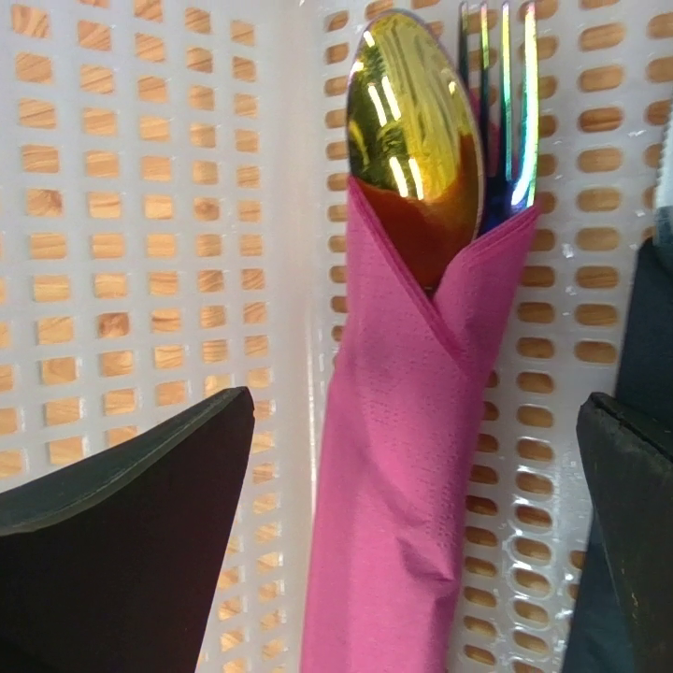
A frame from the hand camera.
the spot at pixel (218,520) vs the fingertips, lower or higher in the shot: lower
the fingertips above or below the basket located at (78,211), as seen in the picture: below
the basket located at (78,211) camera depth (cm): 15.4
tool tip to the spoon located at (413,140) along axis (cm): 4.8
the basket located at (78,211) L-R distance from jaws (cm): left 8.6
